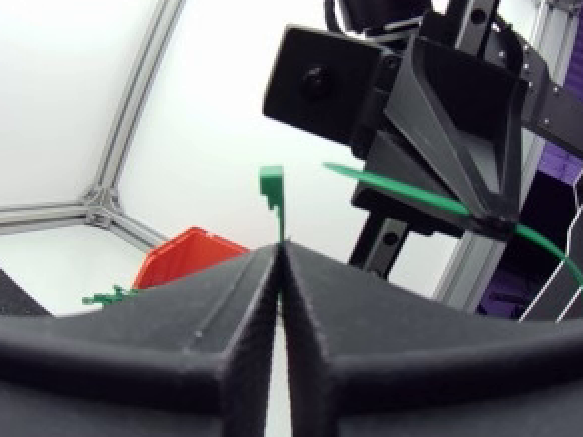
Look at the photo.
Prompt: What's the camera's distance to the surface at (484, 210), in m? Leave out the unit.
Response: 0.097

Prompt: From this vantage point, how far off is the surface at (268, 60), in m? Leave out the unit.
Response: 0.814

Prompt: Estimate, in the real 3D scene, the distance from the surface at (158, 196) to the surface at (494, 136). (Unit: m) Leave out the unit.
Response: 0.839

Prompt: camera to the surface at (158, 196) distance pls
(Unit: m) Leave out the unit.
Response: 0.909

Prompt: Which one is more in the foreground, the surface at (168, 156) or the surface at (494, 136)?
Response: surface at (494, 136)

